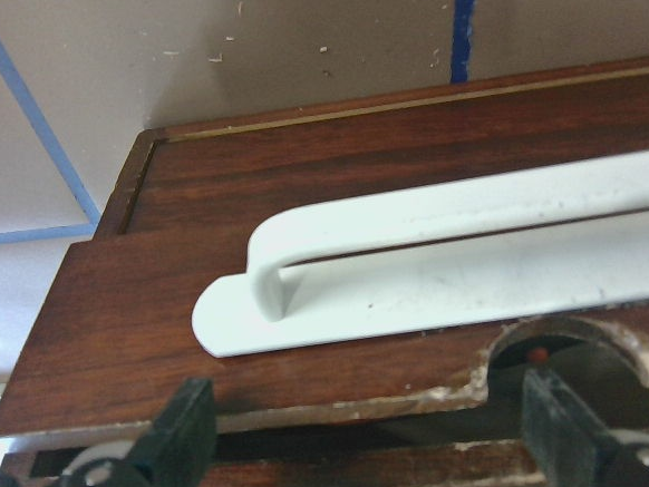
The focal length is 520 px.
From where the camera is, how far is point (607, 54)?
273 millimetres

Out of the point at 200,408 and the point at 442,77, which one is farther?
the point at 442,77

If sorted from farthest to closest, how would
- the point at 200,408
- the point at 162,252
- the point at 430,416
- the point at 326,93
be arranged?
the point at 326,93 > the point at 162,252 > the point at 430,416 > the point at 200,408

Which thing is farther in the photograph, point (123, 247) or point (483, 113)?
point (483, 113)

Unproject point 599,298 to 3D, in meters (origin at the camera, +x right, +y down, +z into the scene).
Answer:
(0.079, 0.016, 0.148)

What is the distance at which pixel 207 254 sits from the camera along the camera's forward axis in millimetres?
199

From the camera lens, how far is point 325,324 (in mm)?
153

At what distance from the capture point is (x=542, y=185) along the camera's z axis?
0.13 meters

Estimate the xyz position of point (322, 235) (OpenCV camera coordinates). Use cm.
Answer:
(0.0, -0.2, 13.2)

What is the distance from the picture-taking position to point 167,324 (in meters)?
0.18

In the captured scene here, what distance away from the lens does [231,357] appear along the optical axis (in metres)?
0.16

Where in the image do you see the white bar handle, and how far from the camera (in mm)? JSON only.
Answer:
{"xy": [433, 222], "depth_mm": 130}

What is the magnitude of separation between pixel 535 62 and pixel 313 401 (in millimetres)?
224

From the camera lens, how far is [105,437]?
0.15 metres

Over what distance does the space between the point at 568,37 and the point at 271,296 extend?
8.67 inches

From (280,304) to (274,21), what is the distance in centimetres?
16.7

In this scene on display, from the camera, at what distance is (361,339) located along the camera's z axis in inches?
6.17

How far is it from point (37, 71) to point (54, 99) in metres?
0.02
